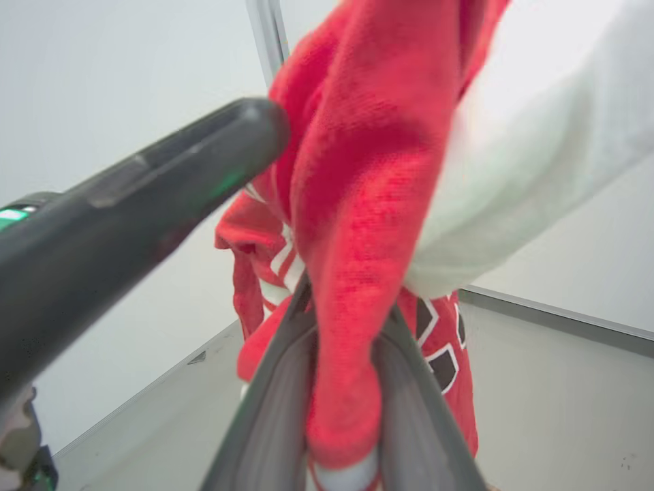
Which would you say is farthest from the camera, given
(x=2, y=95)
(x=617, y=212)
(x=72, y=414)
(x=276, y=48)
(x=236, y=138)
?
(x=276, y=48)

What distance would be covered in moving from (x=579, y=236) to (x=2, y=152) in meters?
0.98

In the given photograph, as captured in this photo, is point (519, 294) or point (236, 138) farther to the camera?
point (519, 294)

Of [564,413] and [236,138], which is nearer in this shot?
[236,138]

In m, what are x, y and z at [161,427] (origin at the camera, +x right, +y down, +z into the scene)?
(-0.361, 0.396, 0.723)

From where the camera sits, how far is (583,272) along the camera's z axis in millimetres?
643

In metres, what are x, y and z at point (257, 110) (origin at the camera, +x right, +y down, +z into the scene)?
(-0.014, -0.027, 0.068)

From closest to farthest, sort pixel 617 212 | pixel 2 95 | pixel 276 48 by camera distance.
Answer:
pixel 2 95 → pixel 617 212 → pixel 276 48

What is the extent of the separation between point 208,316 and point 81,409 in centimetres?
30.2

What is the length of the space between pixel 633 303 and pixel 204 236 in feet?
2.91

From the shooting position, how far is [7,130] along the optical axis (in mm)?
484

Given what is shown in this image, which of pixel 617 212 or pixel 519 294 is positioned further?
pixel 519 294

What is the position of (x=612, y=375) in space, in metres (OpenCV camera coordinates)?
(0.558, 0.254, 0.628)

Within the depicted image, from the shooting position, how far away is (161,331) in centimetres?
74.6

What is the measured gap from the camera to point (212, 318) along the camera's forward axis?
33.00 inches

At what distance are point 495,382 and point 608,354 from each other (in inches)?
9.74

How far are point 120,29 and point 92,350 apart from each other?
59.0 centimetres

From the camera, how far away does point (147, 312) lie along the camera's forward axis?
28.07 inches

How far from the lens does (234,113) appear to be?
0.07 metres

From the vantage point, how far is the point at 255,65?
0.77 metres

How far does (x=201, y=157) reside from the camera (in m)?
0.06

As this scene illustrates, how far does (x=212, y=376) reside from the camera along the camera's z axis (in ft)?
2.70

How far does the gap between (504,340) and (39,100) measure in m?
0.99
